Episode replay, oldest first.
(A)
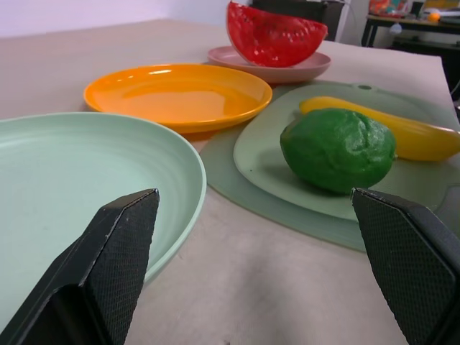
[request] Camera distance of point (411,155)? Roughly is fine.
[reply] 22 centimeters
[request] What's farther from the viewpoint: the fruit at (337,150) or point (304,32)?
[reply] point (304,32)
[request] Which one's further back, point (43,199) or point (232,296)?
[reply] point (43,199)
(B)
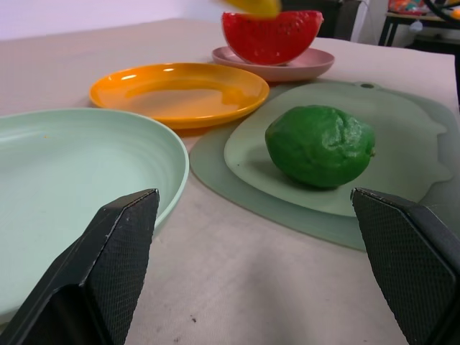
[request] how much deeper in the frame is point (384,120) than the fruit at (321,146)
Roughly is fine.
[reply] 13 centimeters
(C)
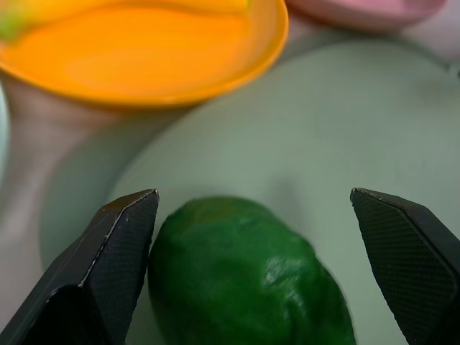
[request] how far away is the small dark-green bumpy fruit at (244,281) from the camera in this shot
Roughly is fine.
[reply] 7 centimeters
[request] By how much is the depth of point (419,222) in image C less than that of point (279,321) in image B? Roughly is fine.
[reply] 5 centimeters
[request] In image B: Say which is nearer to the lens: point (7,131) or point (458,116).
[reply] point (7,131)
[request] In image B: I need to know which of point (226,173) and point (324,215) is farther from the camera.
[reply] point (226,173)
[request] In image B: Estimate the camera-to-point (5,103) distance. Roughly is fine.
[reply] 30 centimeters
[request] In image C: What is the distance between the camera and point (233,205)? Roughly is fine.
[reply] 9 centimeters
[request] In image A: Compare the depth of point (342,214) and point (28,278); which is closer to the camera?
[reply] point (28,278)
